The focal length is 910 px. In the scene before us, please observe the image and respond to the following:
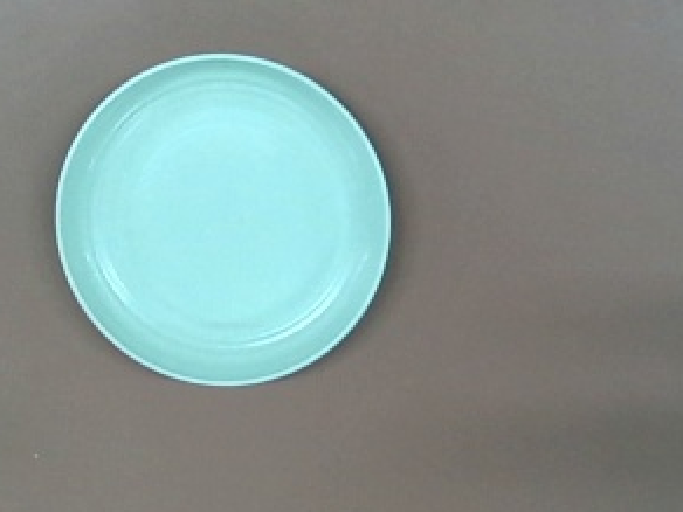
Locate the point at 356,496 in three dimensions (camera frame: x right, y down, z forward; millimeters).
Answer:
(10, 158, 594)

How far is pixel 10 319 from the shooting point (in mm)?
567

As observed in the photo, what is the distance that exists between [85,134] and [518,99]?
0.26 m

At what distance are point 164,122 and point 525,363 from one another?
270mm

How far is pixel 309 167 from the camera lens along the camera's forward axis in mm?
547

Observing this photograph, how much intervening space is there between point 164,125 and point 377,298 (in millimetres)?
168

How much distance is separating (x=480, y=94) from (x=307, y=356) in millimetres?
189

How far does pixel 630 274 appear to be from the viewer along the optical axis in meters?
0.57

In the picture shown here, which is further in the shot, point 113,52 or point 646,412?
point 646,412

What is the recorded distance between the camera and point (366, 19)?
539 mm

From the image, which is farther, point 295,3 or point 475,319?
point 475,319

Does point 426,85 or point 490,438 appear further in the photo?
point 490,438

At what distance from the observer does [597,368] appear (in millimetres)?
581

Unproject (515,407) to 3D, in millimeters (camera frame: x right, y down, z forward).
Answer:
(111, 97, 585)

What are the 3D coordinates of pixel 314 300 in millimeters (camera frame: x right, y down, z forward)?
(-17, 28, 561)

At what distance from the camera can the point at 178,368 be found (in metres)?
0.56

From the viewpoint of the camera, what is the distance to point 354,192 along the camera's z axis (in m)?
0.55

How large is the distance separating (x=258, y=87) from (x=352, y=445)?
0.23 m

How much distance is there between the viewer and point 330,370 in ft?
1.90

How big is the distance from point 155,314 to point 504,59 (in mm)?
262

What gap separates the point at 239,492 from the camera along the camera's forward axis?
1.941ft
